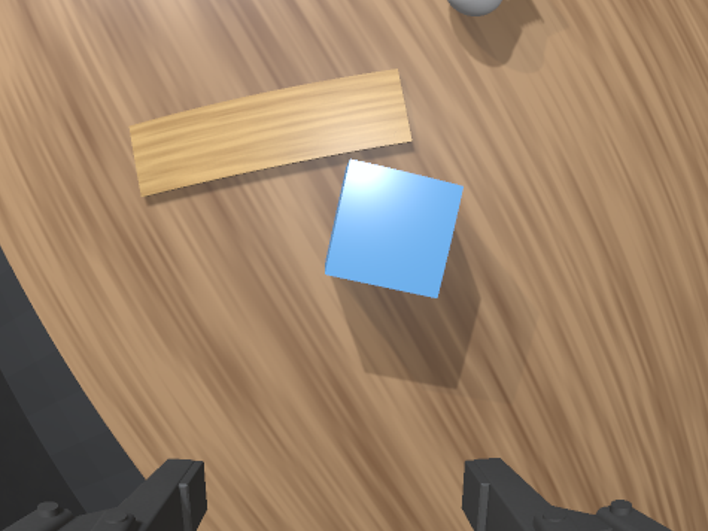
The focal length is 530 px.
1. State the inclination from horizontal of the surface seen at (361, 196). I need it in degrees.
0°
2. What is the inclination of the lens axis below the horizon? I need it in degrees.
83°
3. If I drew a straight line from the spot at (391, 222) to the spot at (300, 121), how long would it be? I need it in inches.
2 inches
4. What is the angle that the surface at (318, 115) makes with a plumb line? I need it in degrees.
90°
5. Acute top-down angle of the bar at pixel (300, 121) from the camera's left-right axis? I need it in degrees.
11°
